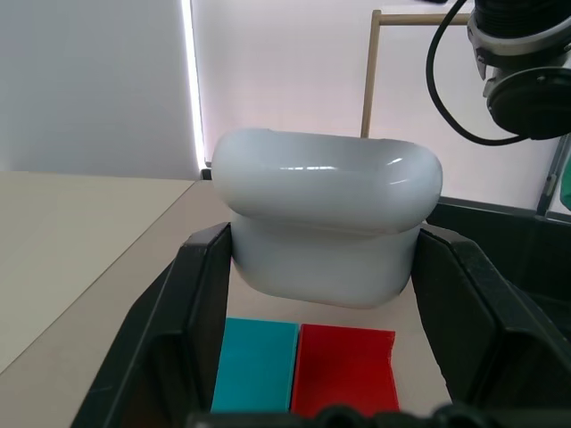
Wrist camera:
How far into the scene is the point at (440, 279), counting from the camera in centimeters? Leave out the unit.
7.9
How far into the scene is the case located at (326, 215), counting from the camera in centimeters? Leave out the unit.
7.8
How far into the scene is the point at (221, 252), counting from the camera in centimeters? Leave out the unit.
9.2
How far into the scene is the point at (517, 91), counting from the camera in centimeters? Leave out the unit.
24.2
How far into the scene is the point at (508, 40), counting from the camera in centimeters? Leave out the unit.
22.9
How far into the scene is the point at (260, 20), counting from the camera in centimeters? Leave out the unit.
78.1
